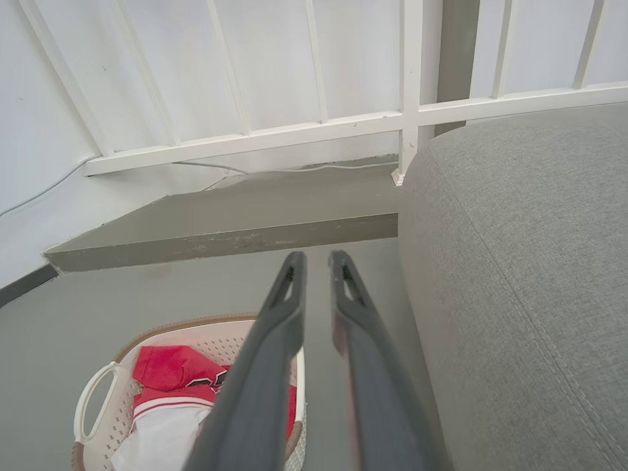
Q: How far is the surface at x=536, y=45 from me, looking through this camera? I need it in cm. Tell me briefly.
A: The surface at x=536, y=45 sits 74.3 cm from the camera.
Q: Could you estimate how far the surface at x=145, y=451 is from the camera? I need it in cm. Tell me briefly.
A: The distance from the camera to the surface at x=145, y=451 is 39.9 cm.
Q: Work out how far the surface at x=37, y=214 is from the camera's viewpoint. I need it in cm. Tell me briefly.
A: Looking through the camera, the surface at x=37, y=214 is about 80.3 cm away.
